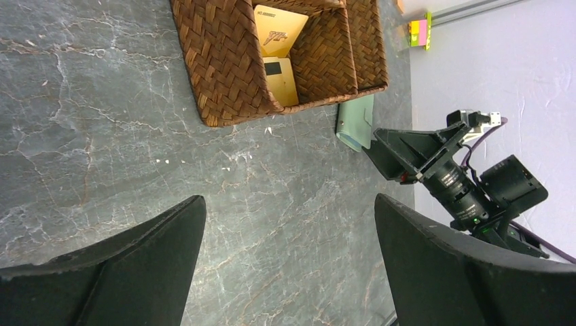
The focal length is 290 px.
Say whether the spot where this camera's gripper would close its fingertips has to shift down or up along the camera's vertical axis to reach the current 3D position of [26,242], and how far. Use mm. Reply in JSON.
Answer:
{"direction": "down", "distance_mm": 23}

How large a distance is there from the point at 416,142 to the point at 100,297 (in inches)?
15.98

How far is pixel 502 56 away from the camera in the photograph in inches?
27.97

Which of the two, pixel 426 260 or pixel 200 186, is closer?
pixel 426 260

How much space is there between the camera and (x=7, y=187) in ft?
0.495

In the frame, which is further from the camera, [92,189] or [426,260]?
[92,189]

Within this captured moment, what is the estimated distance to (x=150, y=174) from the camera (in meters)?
0.211

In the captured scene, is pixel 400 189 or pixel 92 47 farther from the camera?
pixel 400 189

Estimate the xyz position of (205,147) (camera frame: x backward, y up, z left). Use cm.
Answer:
(-25.1, 1.4, 7.4)

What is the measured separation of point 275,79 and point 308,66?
0.163ft

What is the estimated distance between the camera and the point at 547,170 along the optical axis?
65.0cm

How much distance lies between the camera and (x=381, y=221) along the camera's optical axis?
0.137 metres

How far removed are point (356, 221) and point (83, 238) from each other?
15.24 inches

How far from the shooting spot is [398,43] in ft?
2.346

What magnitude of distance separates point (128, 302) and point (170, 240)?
0.028 meters

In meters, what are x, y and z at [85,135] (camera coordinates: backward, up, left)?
(-0.179, 0.018, 0.127)

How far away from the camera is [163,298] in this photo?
0.333ft

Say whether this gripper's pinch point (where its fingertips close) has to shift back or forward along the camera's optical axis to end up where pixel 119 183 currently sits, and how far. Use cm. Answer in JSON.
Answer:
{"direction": "forward", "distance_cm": 4.5}

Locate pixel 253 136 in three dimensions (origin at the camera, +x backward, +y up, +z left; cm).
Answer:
(-29.7, 2.7, 4.0)

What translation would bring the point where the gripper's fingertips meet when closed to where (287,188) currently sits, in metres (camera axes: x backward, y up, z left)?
(-0.190, -0.010, 0.004)

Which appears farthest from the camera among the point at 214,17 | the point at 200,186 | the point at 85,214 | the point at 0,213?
the point at 200,186

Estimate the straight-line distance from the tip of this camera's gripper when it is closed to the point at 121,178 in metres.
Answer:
0.122

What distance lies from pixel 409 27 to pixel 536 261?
865mm

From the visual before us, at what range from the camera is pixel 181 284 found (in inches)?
4.59

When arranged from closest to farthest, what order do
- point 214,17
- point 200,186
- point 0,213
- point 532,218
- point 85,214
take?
1. point 0,213
2. point 85,214
3. point 214,17
4. point 200,186
5. point 532,218

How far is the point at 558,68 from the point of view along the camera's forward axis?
2.127 feet

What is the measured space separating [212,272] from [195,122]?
12.8cm
